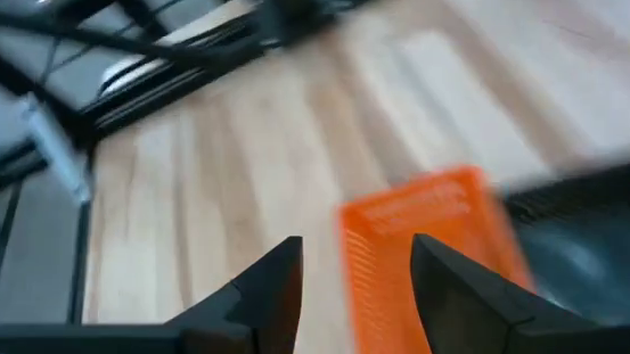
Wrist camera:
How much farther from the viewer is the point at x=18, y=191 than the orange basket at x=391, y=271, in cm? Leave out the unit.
26.5
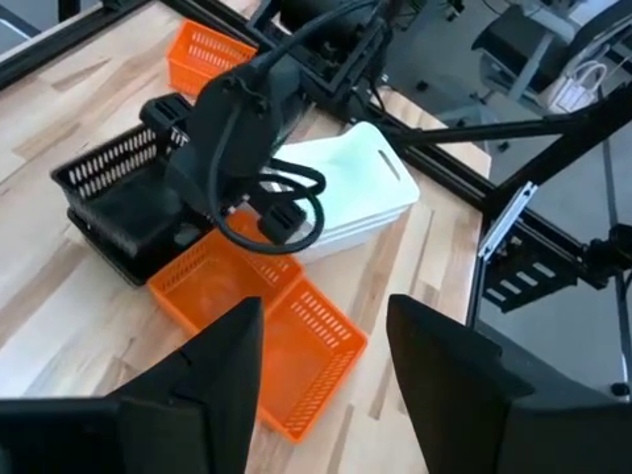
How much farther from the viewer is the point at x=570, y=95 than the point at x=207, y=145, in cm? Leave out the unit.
194.3
